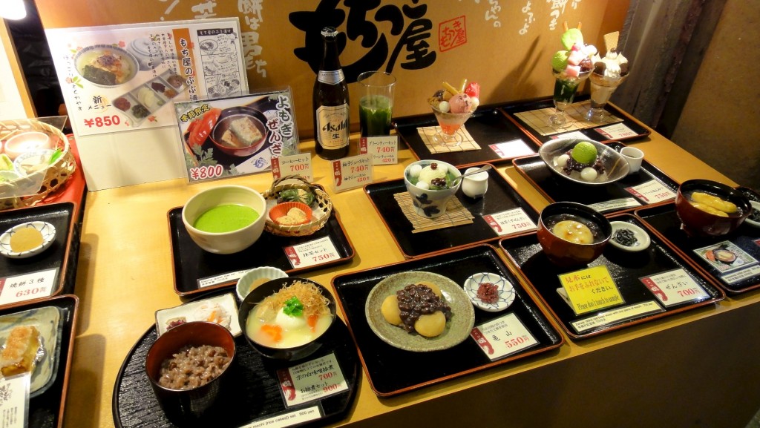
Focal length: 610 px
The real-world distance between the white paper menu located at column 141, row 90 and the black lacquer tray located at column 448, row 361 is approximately 74.2 cm.
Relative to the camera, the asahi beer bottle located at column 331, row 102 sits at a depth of 124.4 cm.
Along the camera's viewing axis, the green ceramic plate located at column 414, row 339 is 91.3 cm out.
